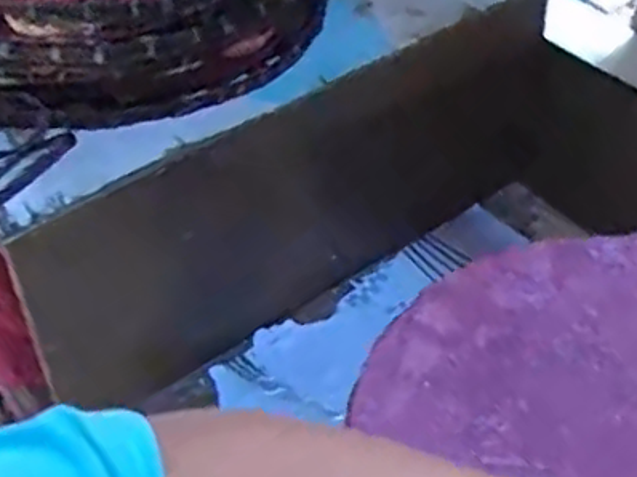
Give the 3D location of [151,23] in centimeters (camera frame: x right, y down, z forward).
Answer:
(-11.8, -15.2, 64.0)

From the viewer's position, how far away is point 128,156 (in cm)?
64.7

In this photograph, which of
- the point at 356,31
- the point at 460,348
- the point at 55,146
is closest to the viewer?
the point at 460,348

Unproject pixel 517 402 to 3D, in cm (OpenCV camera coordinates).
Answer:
(11.7, 9.6, 54.7)

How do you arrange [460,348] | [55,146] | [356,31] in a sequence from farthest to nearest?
[356,31] > [55,146] > [460,348]

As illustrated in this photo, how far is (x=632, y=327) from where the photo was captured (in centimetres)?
57.9

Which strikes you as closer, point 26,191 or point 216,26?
point 26,191

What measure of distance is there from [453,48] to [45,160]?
0.363 metres

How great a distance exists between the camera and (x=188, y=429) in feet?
1.101

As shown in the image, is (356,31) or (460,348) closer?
(460,348)

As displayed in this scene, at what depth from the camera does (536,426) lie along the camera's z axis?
1.768 feet

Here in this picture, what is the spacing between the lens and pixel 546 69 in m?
0.890

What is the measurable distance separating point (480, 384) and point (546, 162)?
454 mm

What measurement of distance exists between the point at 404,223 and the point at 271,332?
204 mm

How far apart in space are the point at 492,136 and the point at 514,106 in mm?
37

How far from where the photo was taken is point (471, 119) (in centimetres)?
88.8

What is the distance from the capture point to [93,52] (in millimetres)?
645

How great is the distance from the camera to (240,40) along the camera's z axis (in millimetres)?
707

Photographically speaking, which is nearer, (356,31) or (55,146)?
(55,146)

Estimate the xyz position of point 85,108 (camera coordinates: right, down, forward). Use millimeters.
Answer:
(-176, -99, 689)

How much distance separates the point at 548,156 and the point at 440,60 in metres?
0.210

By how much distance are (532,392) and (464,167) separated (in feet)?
1.361

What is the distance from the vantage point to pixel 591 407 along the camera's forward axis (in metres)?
0.545
